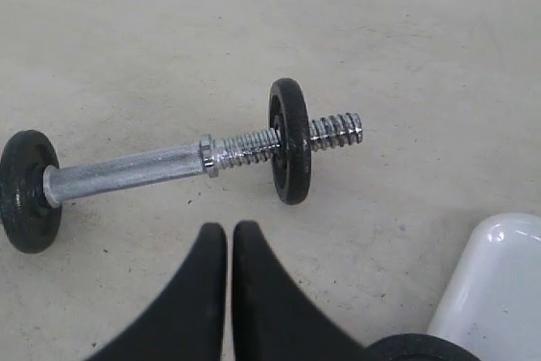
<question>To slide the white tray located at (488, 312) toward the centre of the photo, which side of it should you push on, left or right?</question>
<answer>right</answer>
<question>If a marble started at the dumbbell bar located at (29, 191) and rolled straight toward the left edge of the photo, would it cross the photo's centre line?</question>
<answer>no</answer>
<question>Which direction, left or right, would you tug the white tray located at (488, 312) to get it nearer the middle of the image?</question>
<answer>left</answer>
